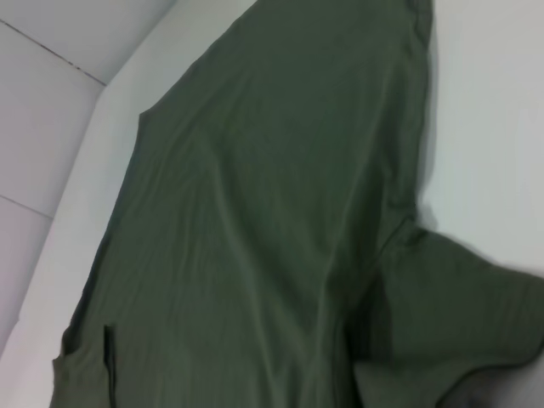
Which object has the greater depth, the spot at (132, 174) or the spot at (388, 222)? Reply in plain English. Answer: The spot at (132, 174) is more distant.
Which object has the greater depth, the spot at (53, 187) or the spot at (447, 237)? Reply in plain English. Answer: The spot at (53, 187) is more distant.
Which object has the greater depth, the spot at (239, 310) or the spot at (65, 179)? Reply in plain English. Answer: The spot at (65, 179) is more distant.
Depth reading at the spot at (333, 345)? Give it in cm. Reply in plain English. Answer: Roughly 26.3 centimeters from the viewpoint.
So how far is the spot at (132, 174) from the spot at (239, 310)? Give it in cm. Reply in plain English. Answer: I get 42.4 centimeters.
